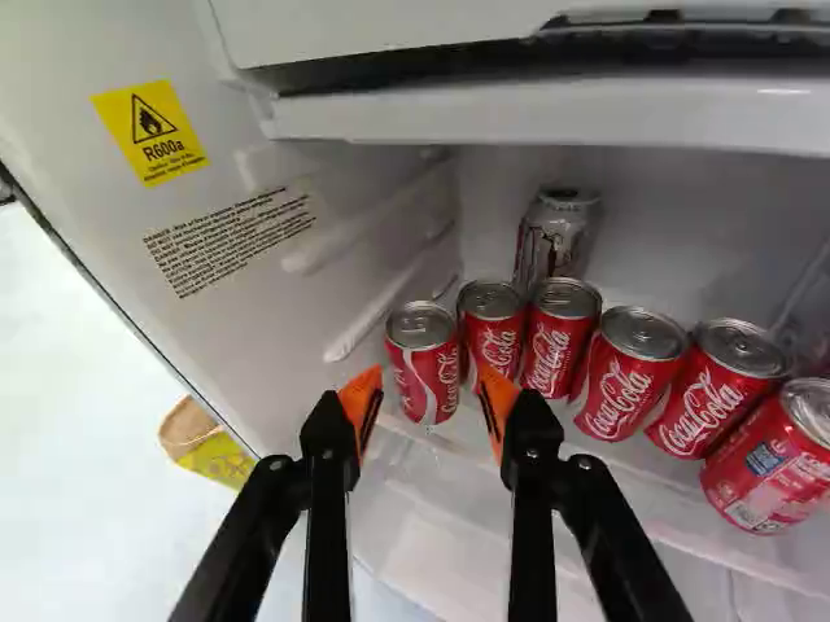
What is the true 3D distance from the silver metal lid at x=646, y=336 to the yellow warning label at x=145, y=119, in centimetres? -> 28.5 centimetres.
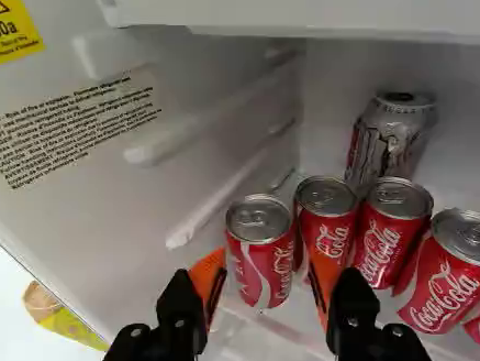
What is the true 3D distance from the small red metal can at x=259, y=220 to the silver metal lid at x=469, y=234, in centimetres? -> 15.0 centimetres.
